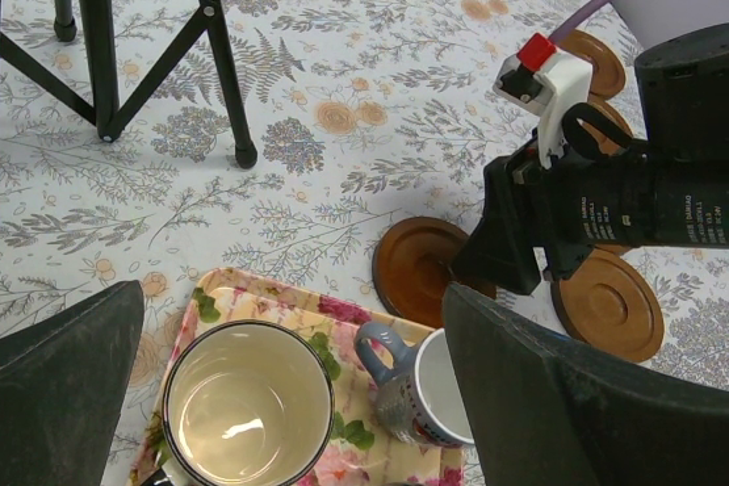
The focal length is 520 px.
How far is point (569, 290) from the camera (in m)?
0.458
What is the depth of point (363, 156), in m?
0.481
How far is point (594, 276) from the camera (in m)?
0.476
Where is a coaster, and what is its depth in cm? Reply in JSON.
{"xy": [607, 308], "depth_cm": 46.5}
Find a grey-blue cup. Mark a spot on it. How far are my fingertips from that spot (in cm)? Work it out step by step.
Where the fingertips would meet: pixel (293, 295), depth ~ 14.9 cm
Grey-blue cup: pixel (420, 411), depth ~ 29.1 cm
Forward = object depth - fingertip depth = 29.1 - 14.9 = 14.2 cm
Right of the fingertips ~ 7.1 cm
Down from the fingertips ~ 8.3 cm
Total distance = sqrt(forward**2 + right**2 + down**2) = sqrt(14.2**2 + 7.1**2 + 8.3**2) = 17.9 cm
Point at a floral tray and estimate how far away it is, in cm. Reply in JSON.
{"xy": [363, 459], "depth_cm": 35.1}
